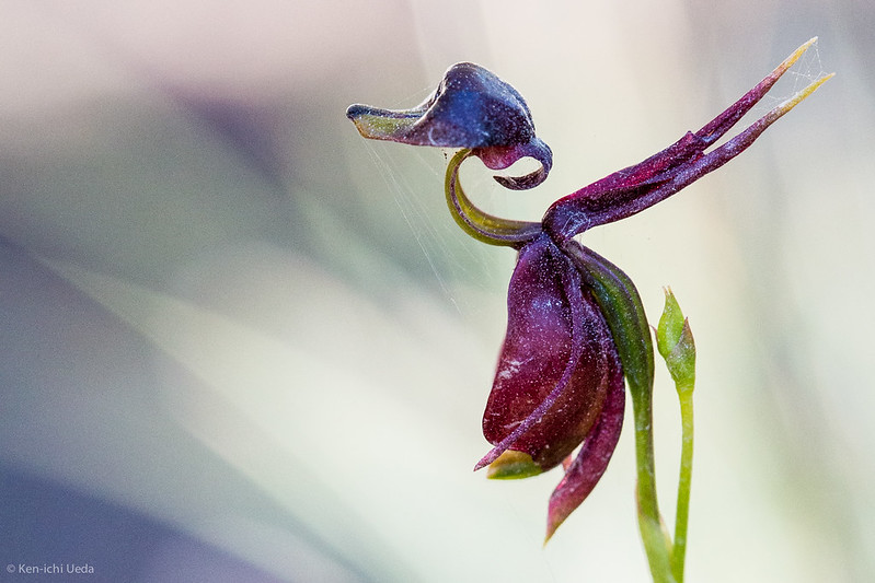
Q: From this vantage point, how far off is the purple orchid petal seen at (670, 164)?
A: Around 3.6 cm.
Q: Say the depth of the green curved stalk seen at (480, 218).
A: Around 3.9 cm.
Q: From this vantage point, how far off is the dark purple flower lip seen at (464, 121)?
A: Around 3.4 cm.
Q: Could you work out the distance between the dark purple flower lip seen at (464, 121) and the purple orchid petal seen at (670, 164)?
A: Around 0.9 cm.
